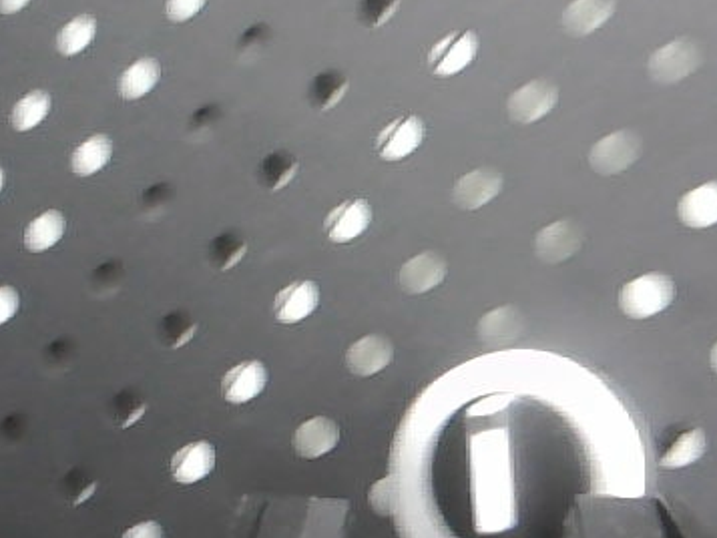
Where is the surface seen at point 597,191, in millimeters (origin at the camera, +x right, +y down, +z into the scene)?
(37, -12, 151)

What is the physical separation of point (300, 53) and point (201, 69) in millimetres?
18

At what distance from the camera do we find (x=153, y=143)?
179 millimetres

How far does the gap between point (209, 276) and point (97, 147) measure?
0.106ft

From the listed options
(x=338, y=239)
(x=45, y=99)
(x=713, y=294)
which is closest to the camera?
(x=713, y=294)

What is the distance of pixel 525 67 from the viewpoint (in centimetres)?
15.7

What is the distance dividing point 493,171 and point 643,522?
0.071m

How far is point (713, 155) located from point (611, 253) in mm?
21

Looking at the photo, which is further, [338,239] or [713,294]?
[338,239]

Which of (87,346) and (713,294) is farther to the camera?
(87,346)

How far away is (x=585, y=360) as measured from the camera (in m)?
0.148

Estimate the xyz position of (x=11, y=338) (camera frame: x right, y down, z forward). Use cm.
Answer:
(-6.1, 1.2, 18.5)

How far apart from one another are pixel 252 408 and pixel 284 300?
0.062 feet

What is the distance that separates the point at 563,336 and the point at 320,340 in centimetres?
4.0

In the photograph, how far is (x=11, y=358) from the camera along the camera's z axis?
18.4 centimetres

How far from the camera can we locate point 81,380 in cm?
17.9

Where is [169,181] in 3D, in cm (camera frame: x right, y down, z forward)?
(-3.2, -1.5, 17.7)

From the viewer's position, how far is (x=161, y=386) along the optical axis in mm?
174

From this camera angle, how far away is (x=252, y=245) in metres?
0.171

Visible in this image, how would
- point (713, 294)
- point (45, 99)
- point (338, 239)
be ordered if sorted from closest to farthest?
point (713, 294) → point (338, 239) → point (45, 99)

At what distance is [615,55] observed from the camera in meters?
0.152

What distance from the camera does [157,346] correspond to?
175 mm

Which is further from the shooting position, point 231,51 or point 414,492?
point 231,51
